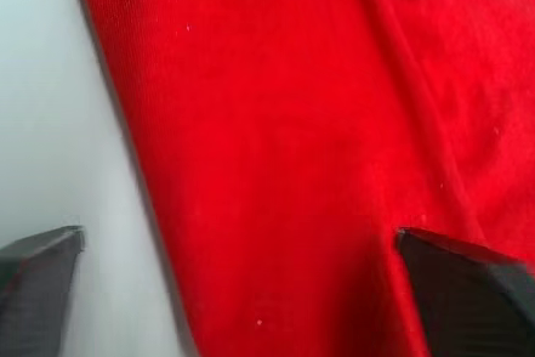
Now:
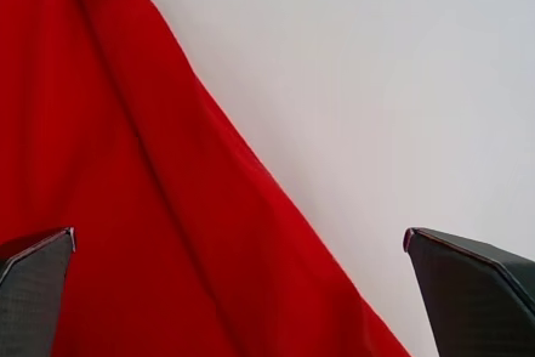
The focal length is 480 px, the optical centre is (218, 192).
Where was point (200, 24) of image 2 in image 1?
out of view
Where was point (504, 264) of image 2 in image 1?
on the gripper
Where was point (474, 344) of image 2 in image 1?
on the gripper
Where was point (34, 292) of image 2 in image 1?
on the gripper
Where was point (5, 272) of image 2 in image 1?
on the gripper
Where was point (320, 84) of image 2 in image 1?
out of view
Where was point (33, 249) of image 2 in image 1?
on the gripper
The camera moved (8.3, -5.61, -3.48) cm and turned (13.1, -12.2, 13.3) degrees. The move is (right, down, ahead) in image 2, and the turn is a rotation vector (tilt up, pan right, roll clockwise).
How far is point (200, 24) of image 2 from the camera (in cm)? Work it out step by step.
Same point in image 1: out of view, so can't triangulate
Estimated depth ~ 20.8 cm
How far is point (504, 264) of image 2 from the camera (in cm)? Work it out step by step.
Same point in image 1: it moves with the camera, so can't triangulate
Estimated depth ~ 7.2 cm
